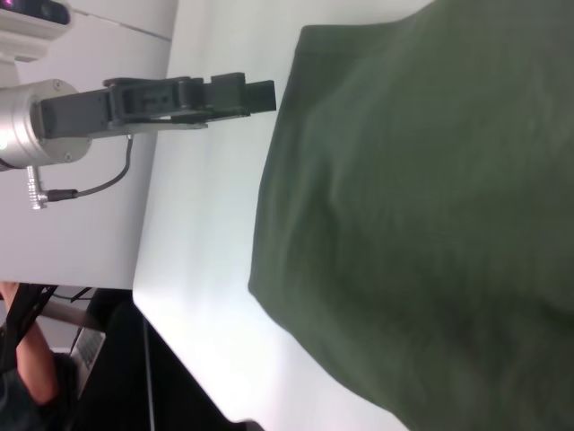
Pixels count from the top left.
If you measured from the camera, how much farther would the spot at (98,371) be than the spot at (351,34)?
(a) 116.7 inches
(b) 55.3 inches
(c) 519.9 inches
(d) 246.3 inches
b
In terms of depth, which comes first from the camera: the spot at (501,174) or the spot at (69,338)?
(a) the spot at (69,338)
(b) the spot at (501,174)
b
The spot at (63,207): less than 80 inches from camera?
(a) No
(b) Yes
b
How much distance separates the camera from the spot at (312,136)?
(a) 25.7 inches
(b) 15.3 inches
b
